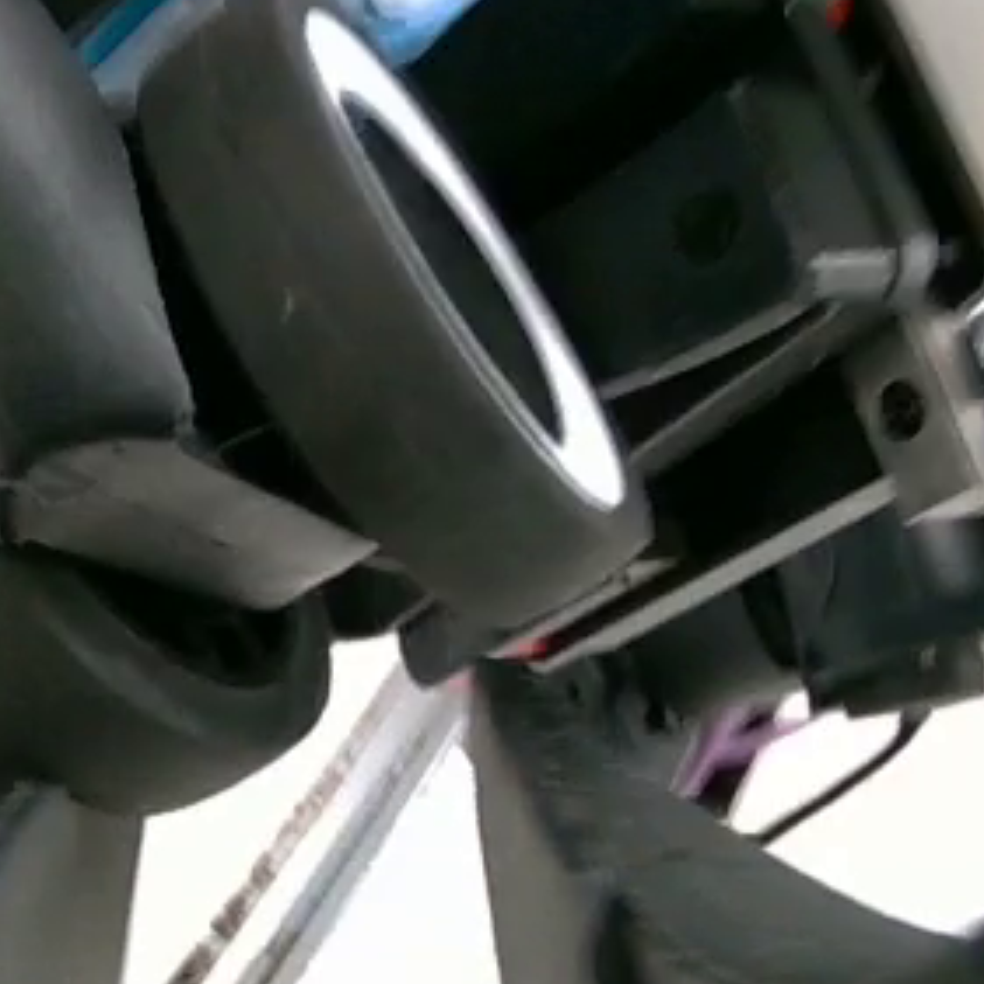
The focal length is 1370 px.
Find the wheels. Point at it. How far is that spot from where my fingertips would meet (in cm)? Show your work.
Where the fingertips would meet: at (306, 680), depth ~ 14.9 cm
Wheels: at (404, 334), depth ~ 9.5 cm
Forward = object depth - fingertip depth = 9.5 - 14.9 = -5.4 cm
Right of the fingertips ~ 0.9 cm
Down from the fingertips ~ -3.0 cm
Total distance = sqrt(forward**2 + right**2 + down**2) = sqrt((-5.4)**2 + 0.9**2 + (-3.0)**2) = 6.2 cm
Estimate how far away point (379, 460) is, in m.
0.098
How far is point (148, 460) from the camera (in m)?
0.095
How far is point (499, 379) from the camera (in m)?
0.100
